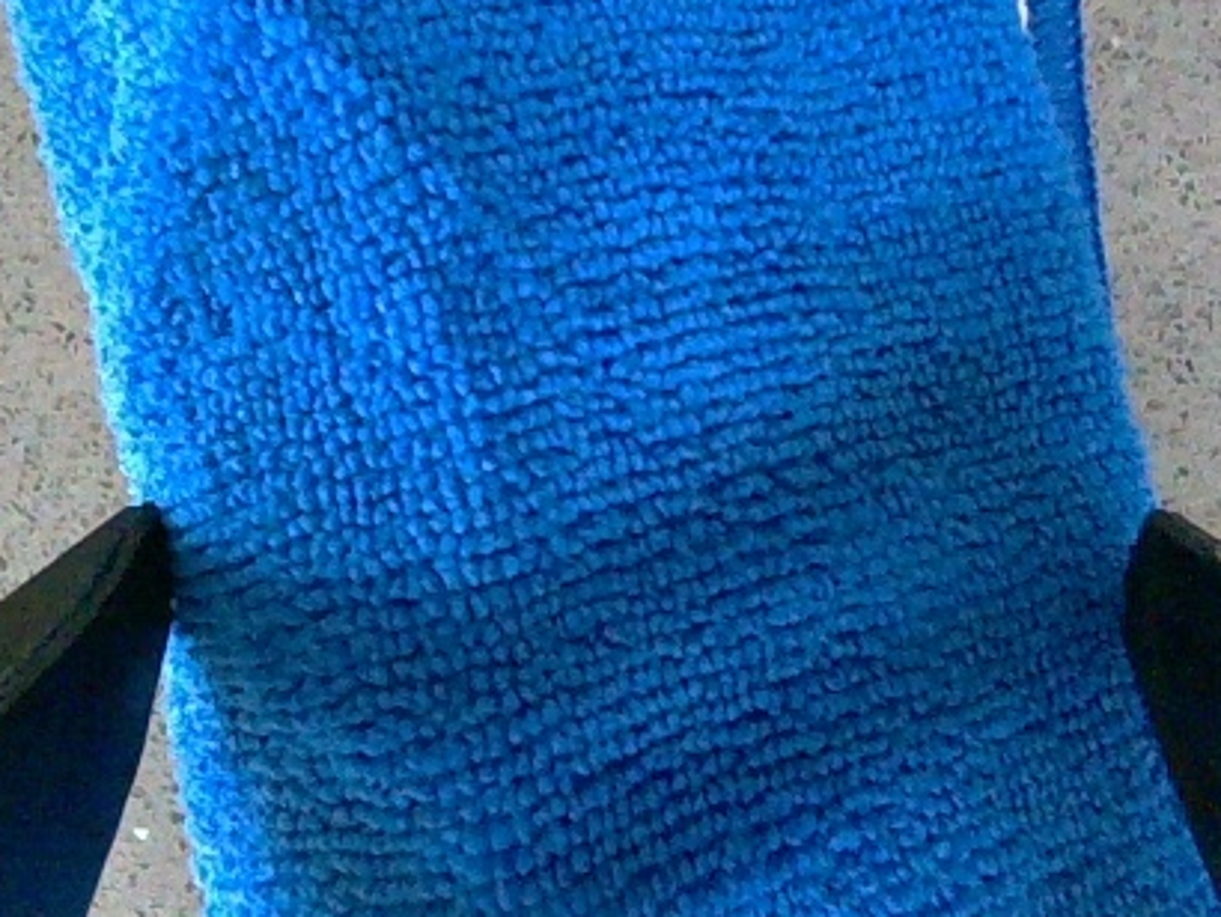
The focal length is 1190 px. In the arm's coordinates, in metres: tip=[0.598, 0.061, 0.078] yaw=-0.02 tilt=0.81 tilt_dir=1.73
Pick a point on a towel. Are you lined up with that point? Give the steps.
Towel: at (591, 260)
Spot straight below the gripper: (633, 556)
Offset right in the picture ≈ -0.002 m
Offset up in the picture ≈ 0.022 m
Picture right, in the arm's axes = (cos(yaw), sin(yaw)) = (cos(-0.02), sin(-0.02)) = (1.000, -0.020)
Picture up, in the arm's axes = (-sin(yaw), cos(yaw)) = (0.020, 1.000)
Move = offset right · picture right + offset up · picture up = -0.002 · (1.000, -0.020) + 0.022 · (0.020, 1.000) = (-0.002, 0.022) m
Goal = tip + move = (0.598, 0.061) + (-0.002, 0.022) = (0.596, 0.083) m
Distance to move = √((-0.002)² + 0.022²) = 0.022 m
Lined up (within 0.02 m)? 0.022 ≥ 0.02, so no
